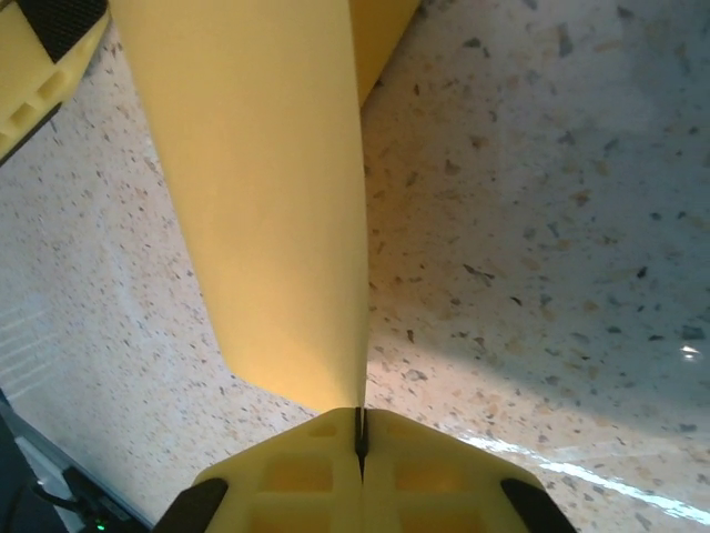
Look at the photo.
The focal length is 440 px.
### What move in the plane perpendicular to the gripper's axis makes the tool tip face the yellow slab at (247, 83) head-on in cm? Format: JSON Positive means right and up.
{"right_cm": -2.6, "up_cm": 6.7}

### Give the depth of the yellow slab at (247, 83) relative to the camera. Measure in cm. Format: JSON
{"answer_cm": 9.9}

